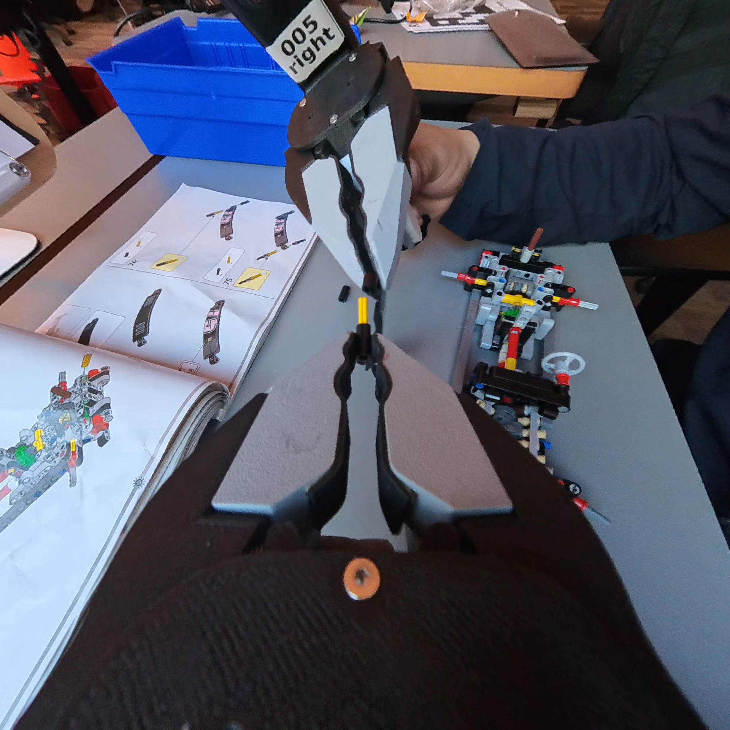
Input: Find which of the white label at pixel <304, 43> and the spot at <507, 306> lies farther from the camera.
Output: The spot at <507, 306>.
Input: At what distance from the camera does the spot at <265, 316> appear?
Output: 272 millimetres.
Input: What's the length of the vector from the spot at <584, 80> to the open instruction booklet at pixel <178, 276>?
Output: 1232 millimetres.
Input: What's the camera's distance to the spot at <601, 266>?
Output: 313 millimetres.
Input: How far into the scene is the open instruction booklet at pixel <178, 276>, counting from the camera?
Output: 296 millimetres.
Input: Is the spot at <635, 293> less than 2000 millimetres away from where the picture was taken?
Output: Yes.
Input: In the actual world, the spot at <265, 316> is how far from the white label at pixel <304, 43>?
Output: 180 millimetres.
